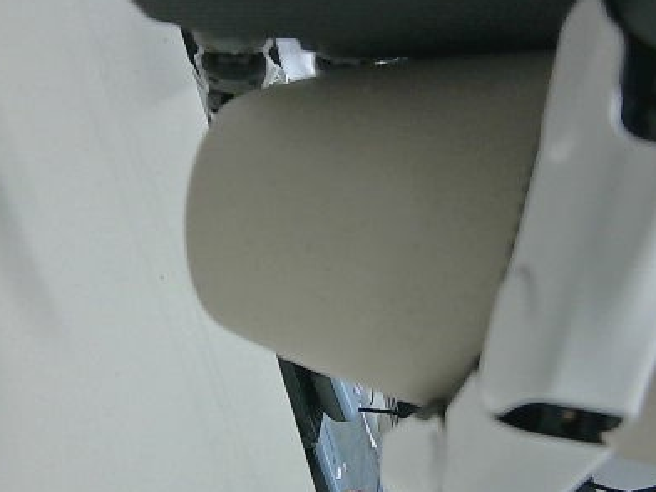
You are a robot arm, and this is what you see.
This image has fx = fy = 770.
Is distance camera to the spot at x=566, y=76 smaller than 100mm? Answer yes or no. Yes.
Between the spot at x=626, y=240 and the spot at x=273, y=330, what's closest to the camera? spot at x=626, y=240
How far away from the viewer does the spot at x=362, y=248 sit (millimetres)? 113
Between the spot at x=333, y=281 and the spot at x=20, y=422, which is nearer the lens? spot at x=333, y=281
Distance of the spot at x=486, y=287 from the lens (millimetres)? 105
